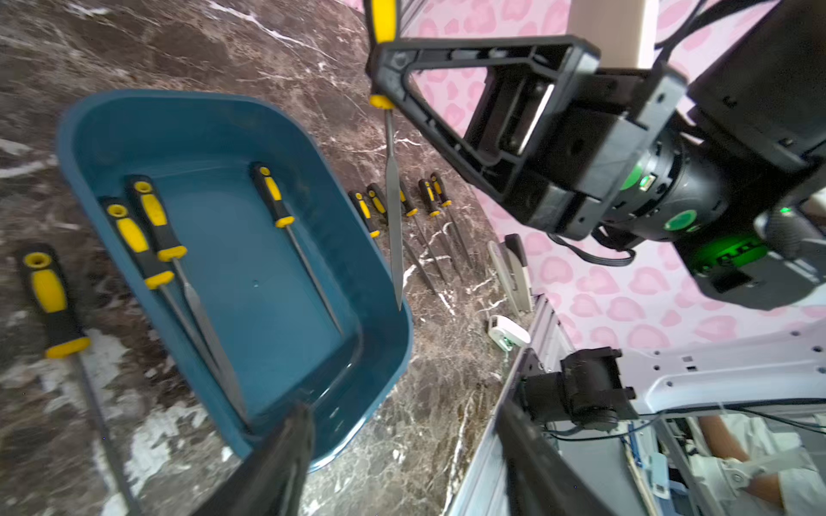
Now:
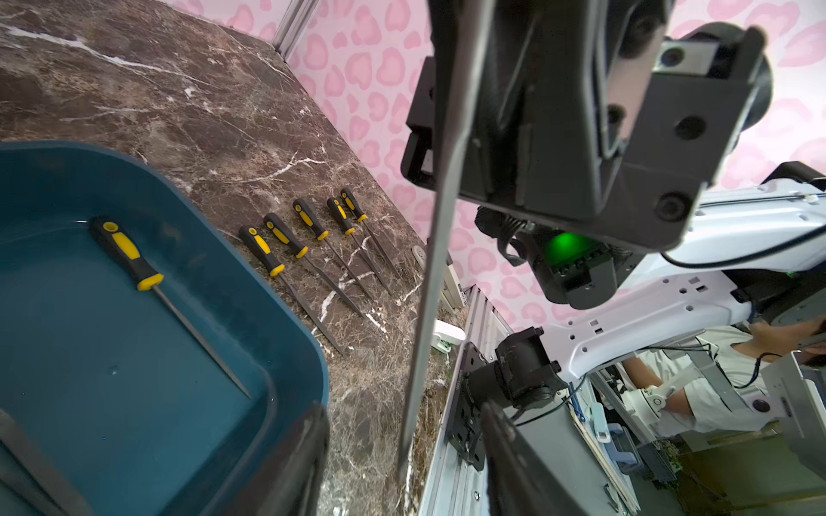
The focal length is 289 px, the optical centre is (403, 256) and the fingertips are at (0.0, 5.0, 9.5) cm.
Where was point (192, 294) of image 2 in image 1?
[312, 239]
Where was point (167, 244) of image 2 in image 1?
[300, 193]
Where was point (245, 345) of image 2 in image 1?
[344, 291]
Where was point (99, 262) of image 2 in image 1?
[253, 198]
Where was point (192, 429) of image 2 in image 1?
[301, 346]
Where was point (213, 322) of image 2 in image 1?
[324, 266]
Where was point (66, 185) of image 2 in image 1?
[245, 132]
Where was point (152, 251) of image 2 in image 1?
[289, 196]
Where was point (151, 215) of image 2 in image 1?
[292, 167]
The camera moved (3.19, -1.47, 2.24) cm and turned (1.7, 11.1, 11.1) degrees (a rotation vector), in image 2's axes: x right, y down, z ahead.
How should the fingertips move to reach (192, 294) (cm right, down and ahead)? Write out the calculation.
Same point in image 1: (312, 239)
Lens distortion: small
Corrected for the turn = (312, 239) rotated by (-1.7, -11.1, -11.1) degrees = (245, 272)
Shift in x = 245 - 192 = 53 px
Pixels from centre = 245 - 403 = -158 px
Depth = (focal length * move right - pixels from centre * move ahead) / shift = (289 * 3.19 - (-158) * 2.24) / 53 = (921.91 - (-353.92)) / 53 = 1275.83 / 53 = 24.1 cm
Right of the camera ~ -17.6 cm
Down from the camera ~ 3.0 cm
Offset = (right, down, depth) - fingertips = (-17.6, 3.0, 24.1) - (0.0, 5.0, 9.5) = (-17.6, -2.0, 14.6) cm
Between the fingers? no
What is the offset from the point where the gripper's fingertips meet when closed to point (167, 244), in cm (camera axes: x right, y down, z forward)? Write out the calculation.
Same point in image 1: (300, 193)
Lens distortion: small
Corrected for the turn = (300, 193) rotated by (-1.7, -11.1, -11.1) degrees = (222, 225)
Shift in x = 222 - 167 = 55 px
Pixels from centre = 222 - 403 = -181 px
Depth = (focal length * move right - pixels from centre * move ahead) / shift = (289 * 3.19 - (-181) * 2.24) / 55 = (921.91 - (-405.44)) / 55 = 1327.35 / 55 = 24.1 cm
Right of the camera = (x - centre x) * depth / focal length = (167 - 403) * 24.1 / 289 = -19.7 cm
Down from the camera = (y - centre y) * depth / focal length = (244 - 256) * 24.1 / 289 = -1.0 cm
Offset = (right, down, depth) - fingertips = (-19.7, -1.0, 24.1) - (0.0, 5.0, 9.5) = (-19.7, -6.0, 14.6) cm
Between the fingers? no
